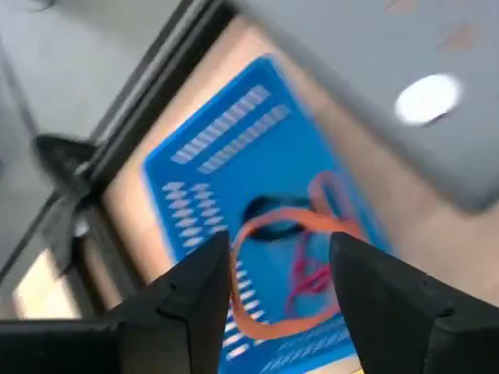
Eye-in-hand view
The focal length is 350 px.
Counting only the direction the gripper points, the blue basket at (247, 151) is ahead of the jaw tips by 0.141 metres.
To line the gripper up with the blue basket at (247, 151), it needs to move 0.011 metres to the left.
